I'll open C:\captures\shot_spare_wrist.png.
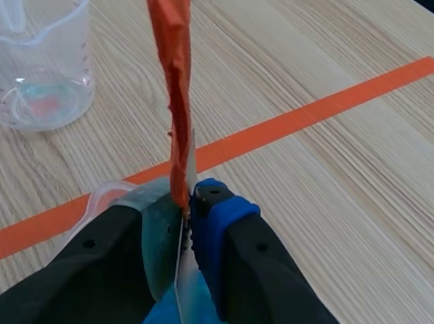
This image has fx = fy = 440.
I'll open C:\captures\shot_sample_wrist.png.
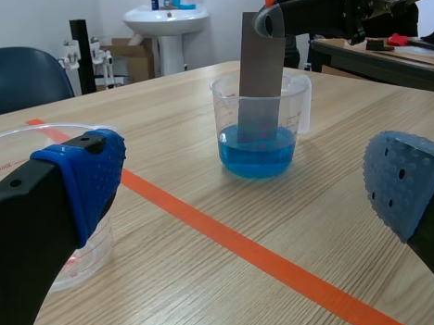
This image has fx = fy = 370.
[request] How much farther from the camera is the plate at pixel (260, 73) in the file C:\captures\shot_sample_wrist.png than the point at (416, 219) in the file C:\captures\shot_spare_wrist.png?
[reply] 72 mm
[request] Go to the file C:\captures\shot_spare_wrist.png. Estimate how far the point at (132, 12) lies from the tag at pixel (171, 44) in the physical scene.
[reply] about 366 mm
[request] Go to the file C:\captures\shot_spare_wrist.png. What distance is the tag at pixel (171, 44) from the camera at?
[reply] about 86 mm
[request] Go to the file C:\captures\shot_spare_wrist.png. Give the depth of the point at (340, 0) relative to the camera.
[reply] about 465 mm
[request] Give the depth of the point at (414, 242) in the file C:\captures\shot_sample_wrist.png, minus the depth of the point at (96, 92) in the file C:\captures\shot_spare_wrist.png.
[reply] -253 mm
